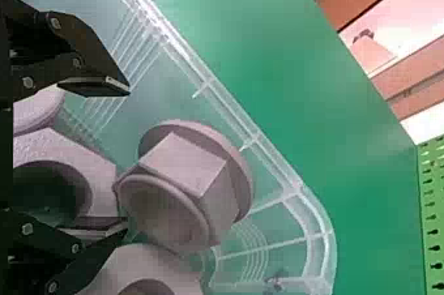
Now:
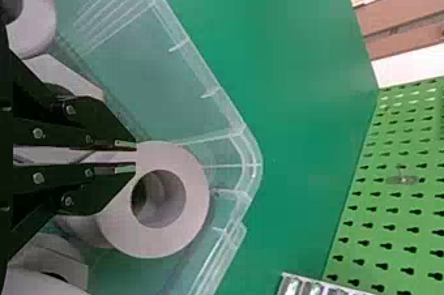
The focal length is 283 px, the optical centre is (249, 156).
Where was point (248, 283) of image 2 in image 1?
out of view
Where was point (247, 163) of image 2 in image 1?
[312, 234]
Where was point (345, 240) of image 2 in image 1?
out of view
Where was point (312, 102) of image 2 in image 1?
[353, 165]
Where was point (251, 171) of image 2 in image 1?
[321, 245]
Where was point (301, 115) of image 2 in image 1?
[345, 181]
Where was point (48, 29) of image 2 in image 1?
[54, 100]
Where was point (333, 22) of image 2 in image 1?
[352, 87]
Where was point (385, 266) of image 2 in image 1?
out of view
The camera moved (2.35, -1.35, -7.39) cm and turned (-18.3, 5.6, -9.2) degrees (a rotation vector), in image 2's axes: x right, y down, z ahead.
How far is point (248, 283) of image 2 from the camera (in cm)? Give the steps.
Same point in image 1: out of view, so can't triangulate
Depth by eye ≈ 48.0 cm
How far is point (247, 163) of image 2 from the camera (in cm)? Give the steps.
Same point in image 1: (312, 234)
Lens distortion: small
Without the rotation = (312, 234) rotated by (18.3, -5.6, 9.2) degrees = (276, 148)
Parallax in x = 276 − 247 = 29 px
Pixels from centre = 276 − 249 = 27 px
Depth = (focal length × move right − pixels from centre × move ahead) ÷ parallax = (283 × 2.35 − 27 × (-7.39)) ÷ 29 = (665.05 − (-199.53)) ÷ 29 = 864.58 ÷ 29 = 29.8 cm
